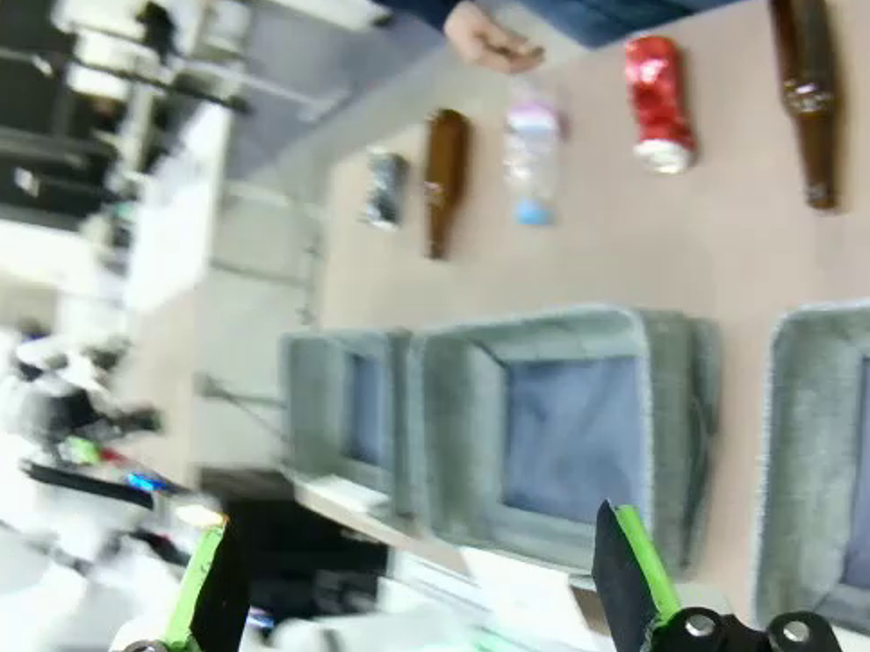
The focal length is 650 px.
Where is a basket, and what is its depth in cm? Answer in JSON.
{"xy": [800, 458], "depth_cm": 38.9}
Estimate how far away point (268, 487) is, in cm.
207.1
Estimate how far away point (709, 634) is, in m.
0.09
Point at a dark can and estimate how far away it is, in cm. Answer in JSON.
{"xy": [381, 189], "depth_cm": 91.6}
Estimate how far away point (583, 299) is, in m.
0.64
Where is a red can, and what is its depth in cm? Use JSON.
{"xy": [656, 103], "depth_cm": 51.9}
